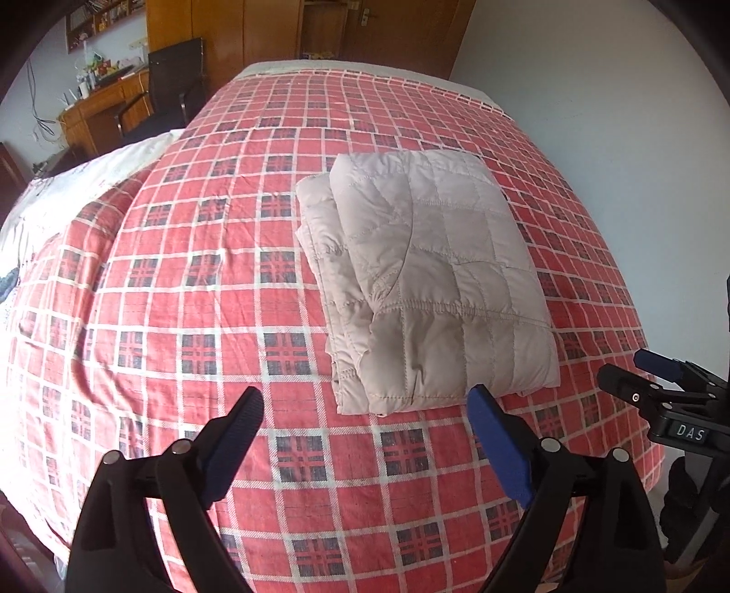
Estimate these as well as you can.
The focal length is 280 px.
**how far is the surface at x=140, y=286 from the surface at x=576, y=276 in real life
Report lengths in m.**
Approximately 0.661 m.

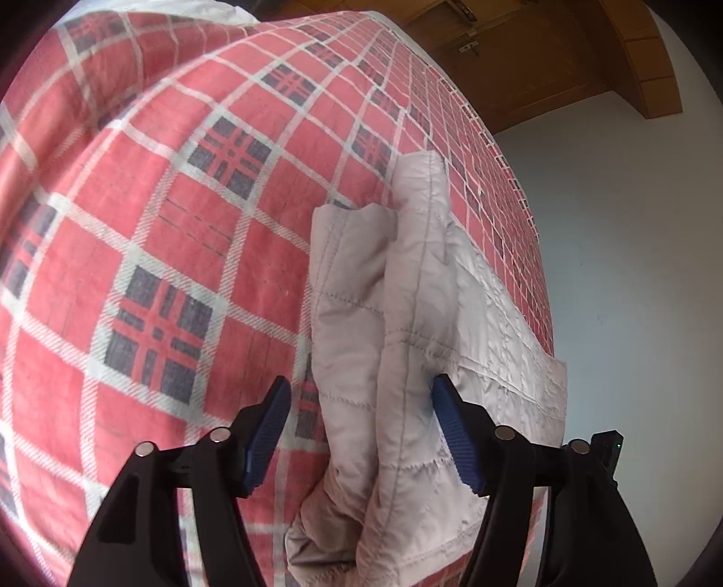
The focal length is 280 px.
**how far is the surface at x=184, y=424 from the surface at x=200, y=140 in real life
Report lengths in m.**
Approximately 0.137 m.

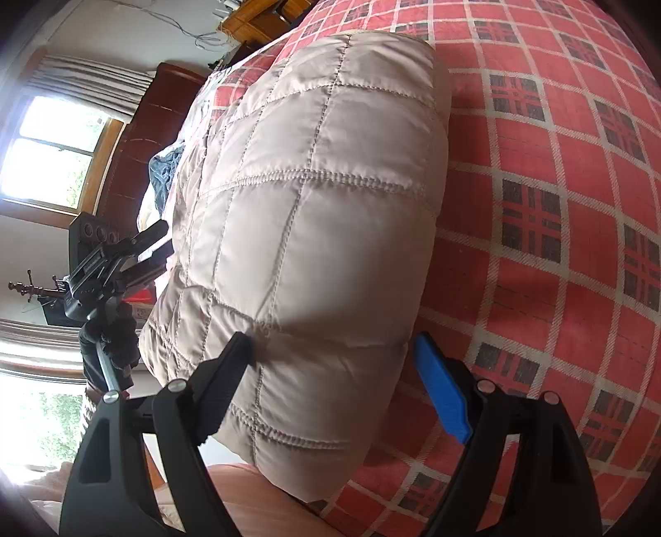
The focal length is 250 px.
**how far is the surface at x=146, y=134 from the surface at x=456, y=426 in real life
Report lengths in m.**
Approximately 2.757 m.

